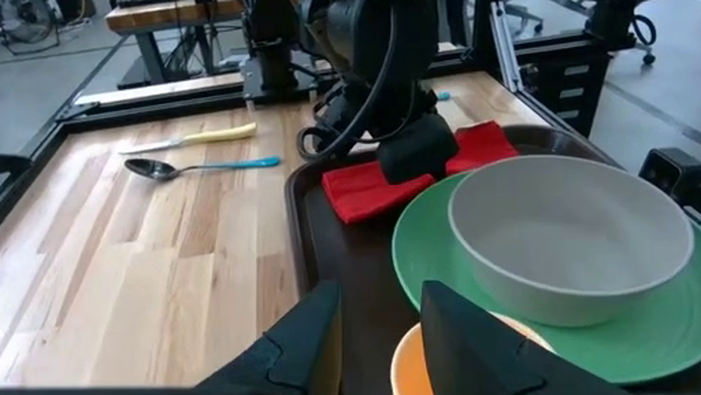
Q: For alignment with the plate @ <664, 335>, how should the TCP move sideways and vertically in the tool frame? Answer in cm.
A: 21.7 cm right, 12.4 cm down
Q: In 3D, how far are the fingertips from the bowl @ <572, 235>? Answer in cm.
A: 35.4 cm
Q: Camera distance of the plate? Answer in cm.
A: 31.4 cm
